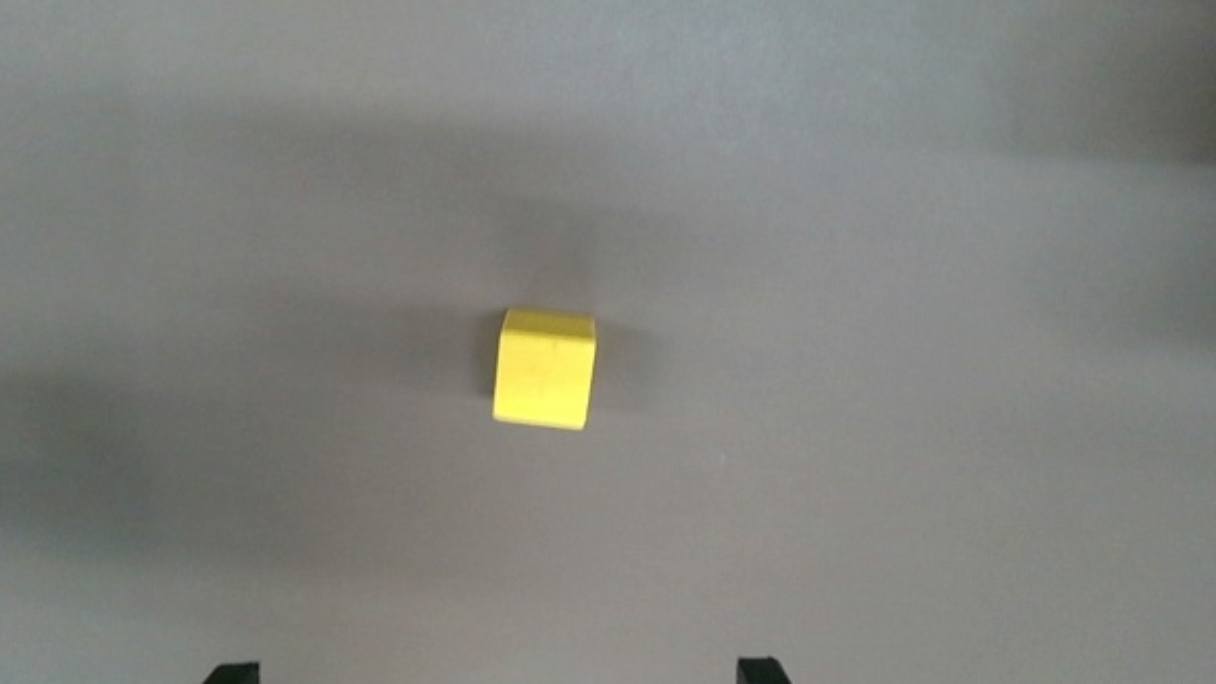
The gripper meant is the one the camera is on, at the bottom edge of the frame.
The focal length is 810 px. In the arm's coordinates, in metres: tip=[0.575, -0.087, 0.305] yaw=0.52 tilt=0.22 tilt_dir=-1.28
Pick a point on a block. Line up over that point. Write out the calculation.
Block: pixel (543, 370)
Where the gripper would land: (553, 322)
Offset right in the picture ≈ -0.004 m
Offset up in the picture ≈ -0.022 m
Picture right, in the arm's axes = (cos(yaw), sin(yaw)) = (cos(0.52), sin(0.52)) = (0.868, 0.497)
Picture up, in the arm's axes = (-sin(yaw), cos(yaw)) = (-0.497, 0.868)
Move = offset right · picture right + offset up · picture up = -0.004 · (0.868, 0.497) + (-0.022) · (-0.497, 0.868) = (0.007, -0.021) m
Target = tip + move = (0.575, -0.087) + (0.007, -0.021) = (0.582, -0.108) m
Length of the move = √(0.007² + (-0.021)²) = 0.022 m
Already lined up (within 0.02 m)? 0.022 ≥ 0.02, so no
